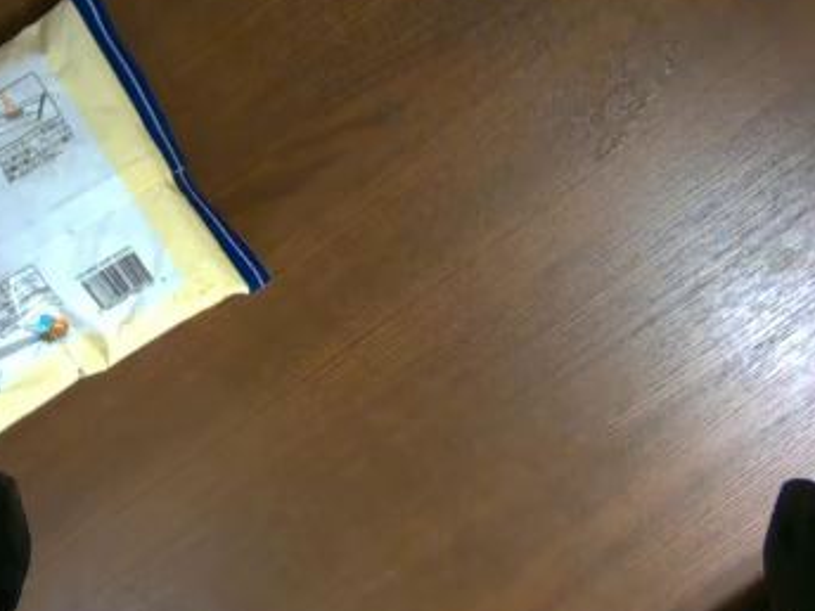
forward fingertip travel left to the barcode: 8.0 inches.
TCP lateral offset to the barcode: 4.4 inches to the left.
